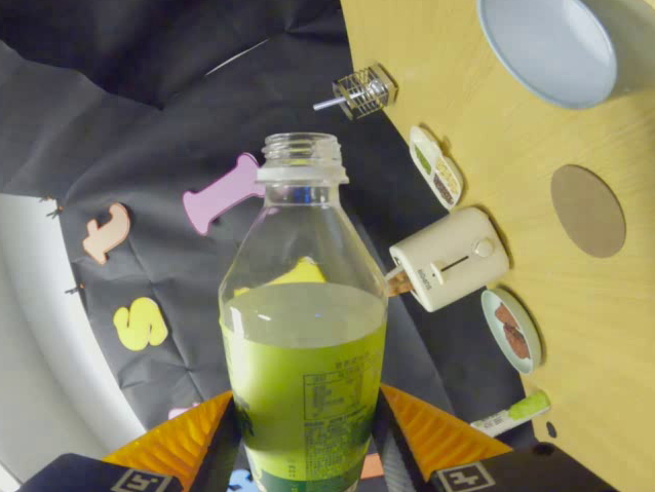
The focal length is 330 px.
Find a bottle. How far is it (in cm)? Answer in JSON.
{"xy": [301, 297], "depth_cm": 10.0}
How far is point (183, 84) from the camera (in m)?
0.880
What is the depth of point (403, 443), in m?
0.091
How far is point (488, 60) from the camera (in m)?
0.270
